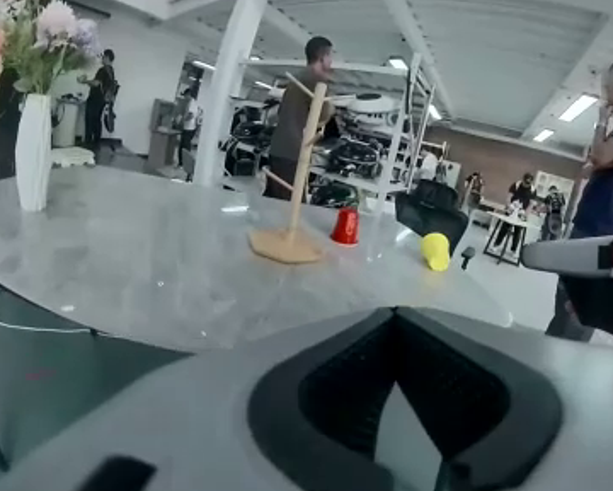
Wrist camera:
Prompt: Need the farther of the point at (191, 346) and the point at (453, 2) from the camera.
Response: Probably the point at (453, 2).

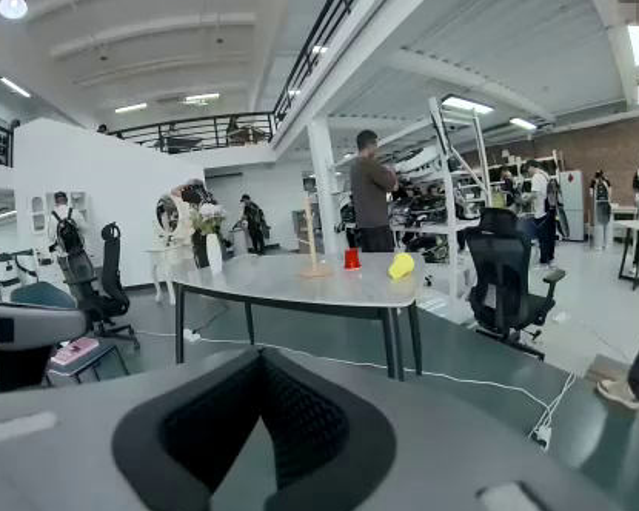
Prompt: Need the farther of the point at (188, 153) and the point at (273, 205) from the camera.
Response: Probably the point at (273, 205).

